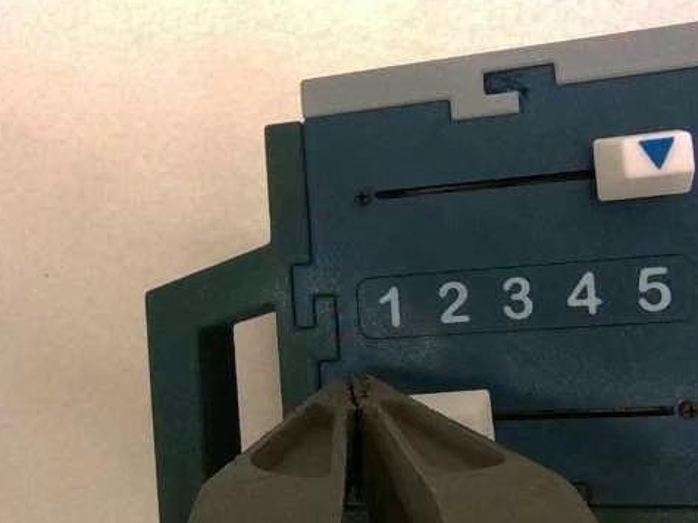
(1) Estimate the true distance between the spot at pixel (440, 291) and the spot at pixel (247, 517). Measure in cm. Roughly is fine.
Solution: Close to 9 cm.
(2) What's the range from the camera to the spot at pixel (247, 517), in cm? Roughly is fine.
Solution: I'd estimate 7 cm.
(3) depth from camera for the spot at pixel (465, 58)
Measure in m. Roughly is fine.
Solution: It's 0.16 m away.
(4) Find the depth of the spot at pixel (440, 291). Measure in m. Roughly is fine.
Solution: About 0.15 m from the camera.
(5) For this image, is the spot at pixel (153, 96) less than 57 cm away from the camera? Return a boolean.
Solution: True
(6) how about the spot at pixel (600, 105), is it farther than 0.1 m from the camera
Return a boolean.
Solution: True
